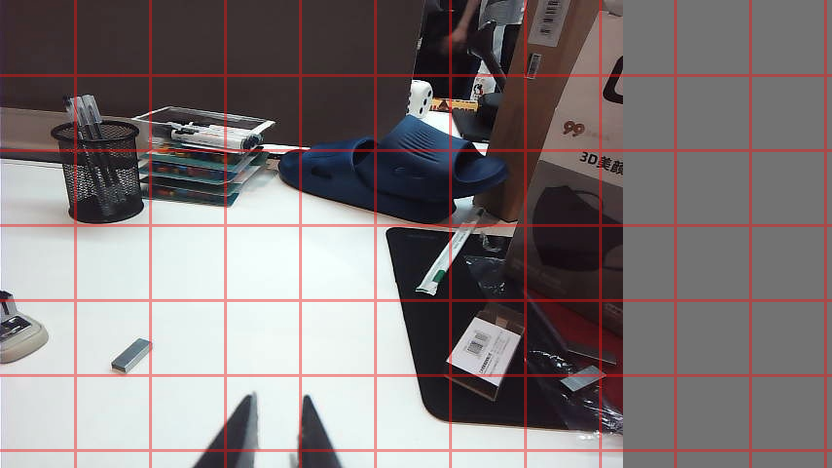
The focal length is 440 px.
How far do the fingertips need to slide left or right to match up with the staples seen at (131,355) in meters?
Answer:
left: 0.130
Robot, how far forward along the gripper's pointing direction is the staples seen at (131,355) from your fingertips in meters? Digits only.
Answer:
0.165
